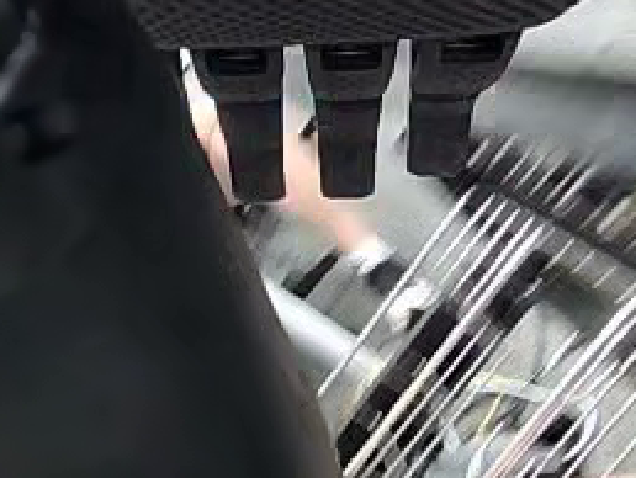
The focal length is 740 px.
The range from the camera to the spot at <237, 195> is 15 centimeters.
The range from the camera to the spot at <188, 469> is 6 centimeters.
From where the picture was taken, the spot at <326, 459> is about 7 centimeters away.
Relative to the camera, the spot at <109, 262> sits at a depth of 5 centimeters.
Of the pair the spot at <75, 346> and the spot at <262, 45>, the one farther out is the spot at <262, 45>.
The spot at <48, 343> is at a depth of 5 centimeters.
